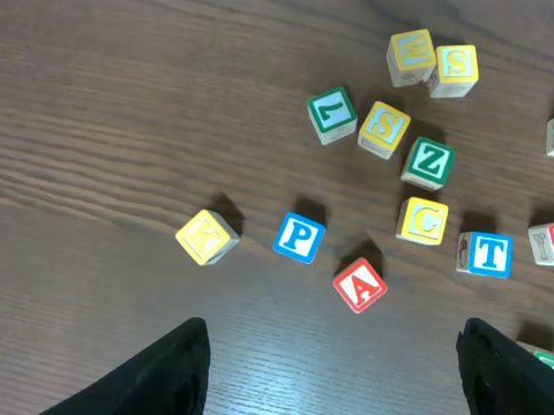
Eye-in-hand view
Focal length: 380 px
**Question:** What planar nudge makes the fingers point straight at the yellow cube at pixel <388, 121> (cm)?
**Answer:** right by 4.4, up by 0.6

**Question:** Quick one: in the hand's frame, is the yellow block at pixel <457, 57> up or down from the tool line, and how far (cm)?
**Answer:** up by 5.0

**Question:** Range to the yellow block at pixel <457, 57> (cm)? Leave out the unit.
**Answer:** 28.8

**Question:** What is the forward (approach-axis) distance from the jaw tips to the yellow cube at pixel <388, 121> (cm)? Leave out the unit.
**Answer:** 21.2

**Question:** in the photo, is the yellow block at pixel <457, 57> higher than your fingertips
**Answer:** yes

